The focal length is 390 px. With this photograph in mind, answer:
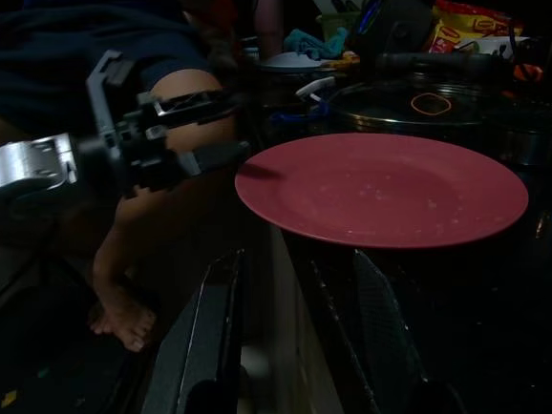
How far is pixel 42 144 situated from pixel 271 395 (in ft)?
2.96

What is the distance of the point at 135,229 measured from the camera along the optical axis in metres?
0.65

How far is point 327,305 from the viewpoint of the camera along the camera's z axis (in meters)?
0.20

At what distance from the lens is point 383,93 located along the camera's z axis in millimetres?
563

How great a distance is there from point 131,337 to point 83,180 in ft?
1.87

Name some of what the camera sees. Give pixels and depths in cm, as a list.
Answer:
- plate (383,186): 31.8 cm

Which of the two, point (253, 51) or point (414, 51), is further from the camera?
point (253, 51)

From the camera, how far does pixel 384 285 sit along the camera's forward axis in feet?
0.29

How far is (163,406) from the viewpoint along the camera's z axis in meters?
0.06

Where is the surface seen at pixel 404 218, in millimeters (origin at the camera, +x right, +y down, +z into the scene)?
(88, 8, 267)

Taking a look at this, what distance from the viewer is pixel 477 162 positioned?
325mm

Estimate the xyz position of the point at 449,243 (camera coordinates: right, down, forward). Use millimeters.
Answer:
(95, 20, 213)

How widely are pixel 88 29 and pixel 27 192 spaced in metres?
0.56

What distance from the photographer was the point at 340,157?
373 mm

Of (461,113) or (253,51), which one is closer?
(461,113)

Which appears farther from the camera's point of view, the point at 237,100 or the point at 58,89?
the point at 58,89

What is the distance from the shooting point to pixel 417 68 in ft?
1.85

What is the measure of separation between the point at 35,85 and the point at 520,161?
2.329 ft
